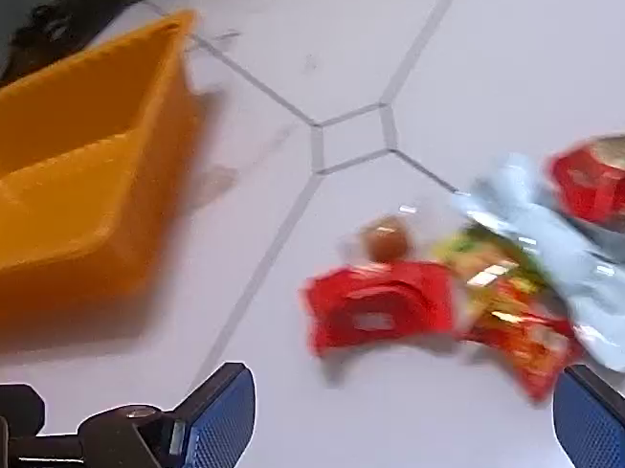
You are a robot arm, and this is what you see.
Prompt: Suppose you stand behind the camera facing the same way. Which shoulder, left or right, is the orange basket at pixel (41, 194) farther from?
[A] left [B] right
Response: B

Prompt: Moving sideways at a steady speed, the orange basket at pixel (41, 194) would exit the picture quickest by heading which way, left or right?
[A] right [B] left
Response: B

